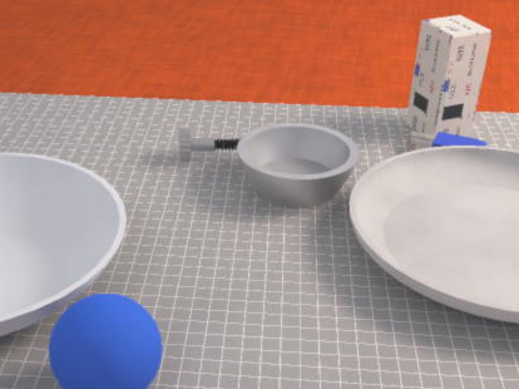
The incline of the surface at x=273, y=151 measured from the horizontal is 66°.
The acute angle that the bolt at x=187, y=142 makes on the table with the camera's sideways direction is 4°.
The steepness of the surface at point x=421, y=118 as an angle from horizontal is 90°.
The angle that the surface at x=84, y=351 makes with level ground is 51°.
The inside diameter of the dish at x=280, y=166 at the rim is 2.3 in.
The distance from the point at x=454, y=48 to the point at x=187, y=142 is 6.5 in.
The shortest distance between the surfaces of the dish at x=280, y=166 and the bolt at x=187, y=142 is 0.4 in.
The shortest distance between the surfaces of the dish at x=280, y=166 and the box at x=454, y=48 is 2.8 in.
